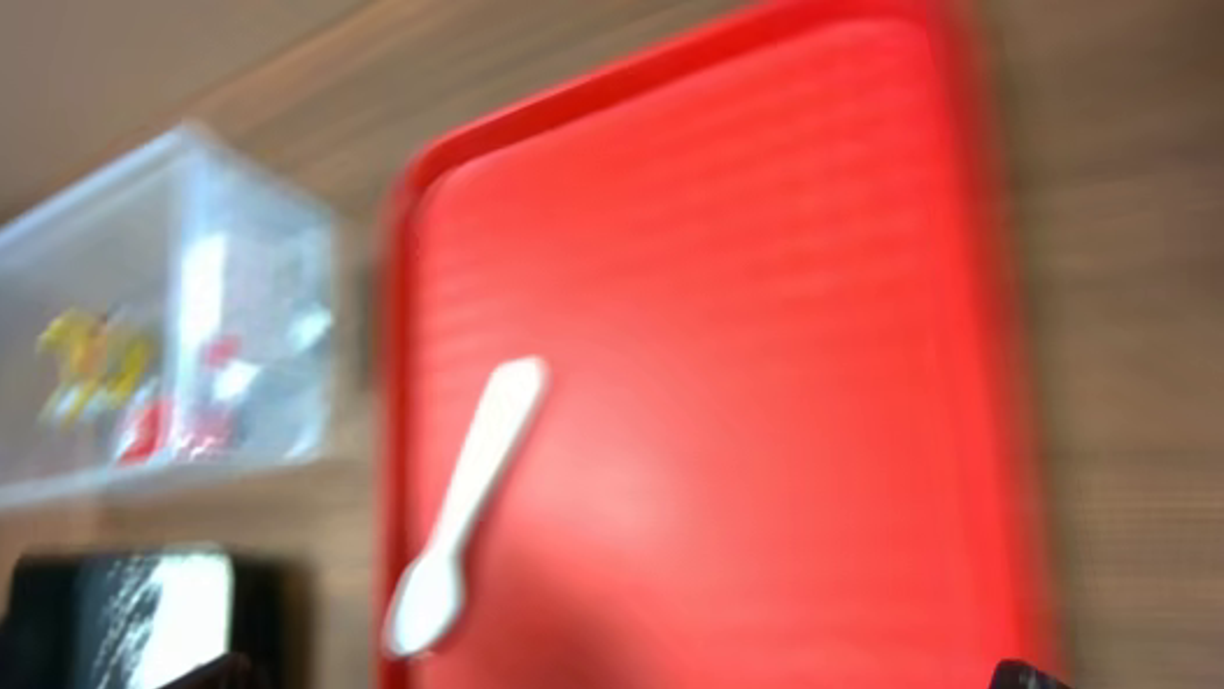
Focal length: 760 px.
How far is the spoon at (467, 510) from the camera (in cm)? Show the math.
Actual size ≈ 16.6 cm
Endpoints: (403, 657), (534, 359)
Apparent size = √((534 - 403)² + (657 - 359)²) = 326 px
Distance from the camera = focal length · actual size / apparent size = 760 · 16.6 / 326 = 38.7 cm
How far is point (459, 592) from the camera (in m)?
0.378
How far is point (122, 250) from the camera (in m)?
0.495
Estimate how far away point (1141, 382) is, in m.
0.251
